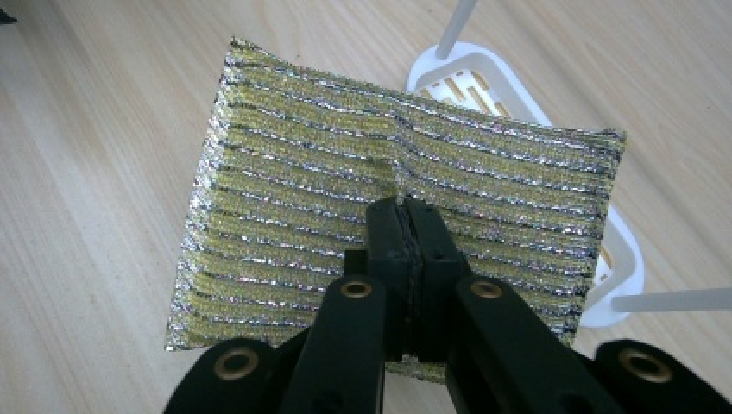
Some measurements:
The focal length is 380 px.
Input: how far is the spot at pixel x=104, y=18 from the glittery gold-and-silver striped scouring sponge at x=346, y=181 in real life
Reply in plain English.
Output: About 20.5 cm, straight-line.
Input: is the glittery gold-and-silver striped scouring sponge at x=346, y=181 further away than 7 cm from cam
Answer yes or no.
Output: Yes
Input: Who's farther from the camera here, the spot at pixel x=119, y=375 or the spot at pixel x=296, y=180? Reply in plain English.
Output: The spot at pixel x=119, y=375 lies farther out.
Input: am i right that the spot at pixel x=18, y=30 is further from camera than the spot at pixel x=328, y=102
Answer yes or no.
Output: Yes
Input: Checking: how far is the spot at pixel x=228, y=325 from my camera right now? Reply in plain English.
Output: 11.1 cm from the camera.
Input: I want to know how far the spot at pixel x=104, y=18 is from the camera. Reply in plain English.
Output: It's about 21.9 cm away.
